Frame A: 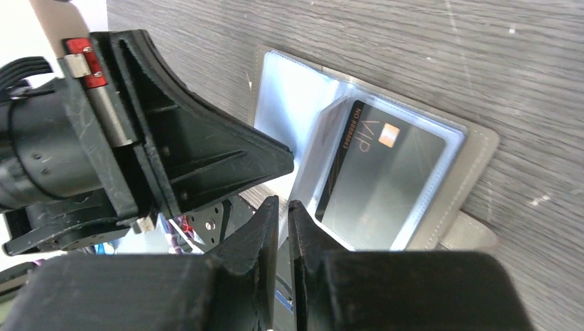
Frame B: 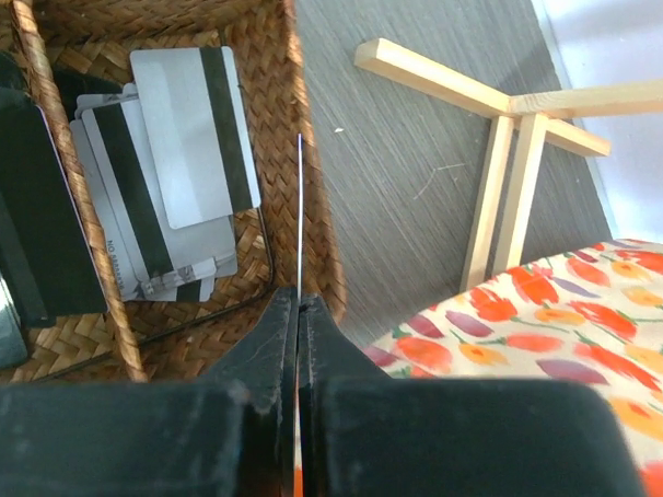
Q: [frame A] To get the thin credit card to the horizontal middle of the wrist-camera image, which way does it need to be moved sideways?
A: left
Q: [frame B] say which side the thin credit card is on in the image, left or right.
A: left
